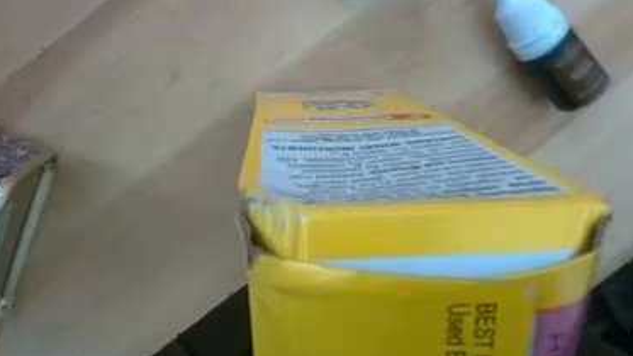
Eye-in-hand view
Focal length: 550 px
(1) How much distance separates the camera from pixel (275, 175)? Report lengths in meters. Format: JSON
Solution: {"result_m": 0.069}
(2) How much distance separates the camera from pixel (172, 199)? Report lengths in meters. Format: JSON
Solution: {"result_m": 0.180}
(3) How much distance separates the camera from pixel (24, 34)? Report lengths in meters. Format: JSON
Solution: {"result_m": 0.160}
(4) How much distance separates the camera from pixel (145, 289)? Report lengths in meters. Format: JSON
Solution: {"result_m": 0.186}
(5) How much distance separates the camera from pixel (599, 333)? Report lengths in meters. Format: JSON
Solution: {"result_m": 0.216}
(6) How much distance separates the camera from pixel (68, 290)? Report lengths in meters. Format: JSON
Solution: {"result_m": 0.182}
